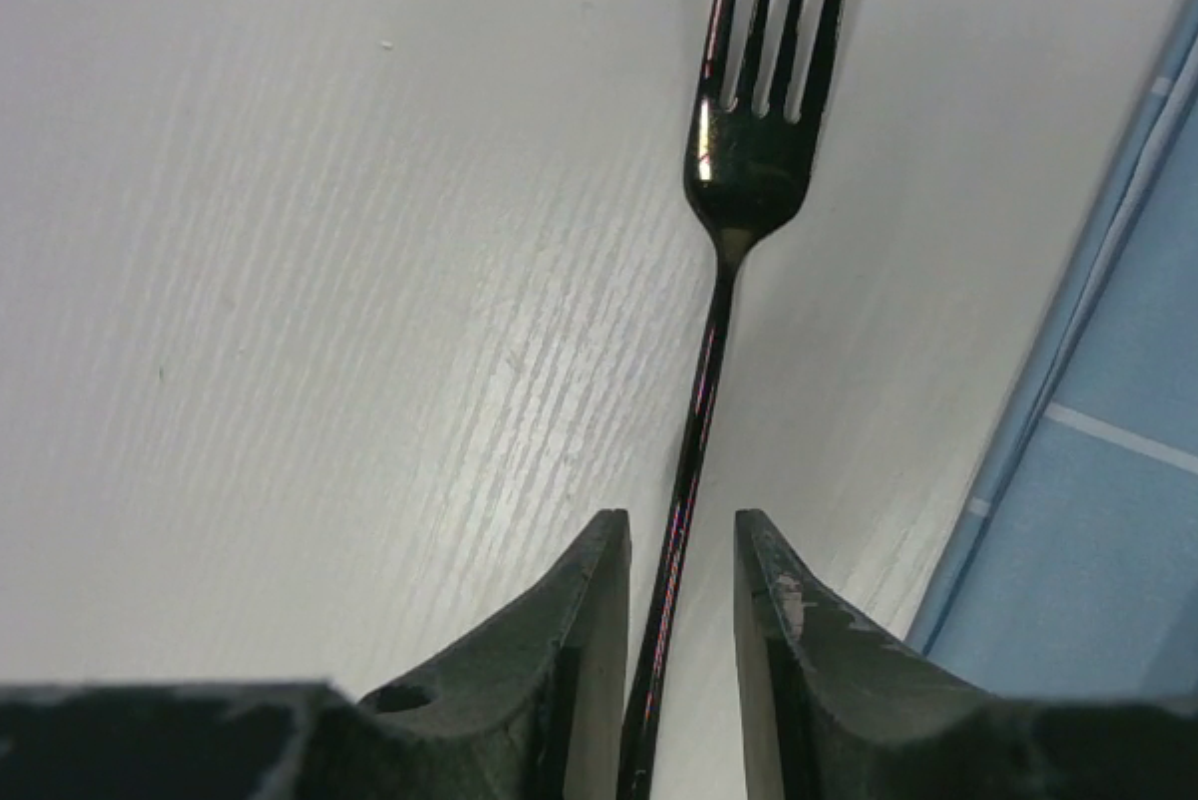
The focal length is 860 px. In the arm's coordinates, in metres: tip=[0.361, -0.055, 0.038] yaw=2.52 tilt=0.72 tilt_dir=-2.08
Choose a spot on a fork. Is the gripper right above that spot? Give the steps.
Fork: pixel (748, 162)
Going straight down, the gripper lands at: (693, 492)
Error right in the image ≈ 0.011 m
Error up in the image ≈ 0.064 m
Image right, in the arm's axes = (cos(yaw), sin(yaw)) = (cos(2.52), sin(2.52)) = (-0.813, 0.582)
Image up, in the arm's axes = (-sin(yaw), cos(yaw)) = (-0.582, -0.813)
Move = error right × image right + error up × image up = 0.011 × (-0.813, 0.582) + 0.064 × (-0.582, -0.813) = (-0.046, -0.046) m
New position = tip + move = (0.361, -0.055) + (-0.046, -0.046) = (0.315, -0.101) m
Length of the move = √((-0.046)² + (-0.046)²) = 0.065 m
Lined up (within 0.02 m)? 0.065 ≥ 0.02, so no
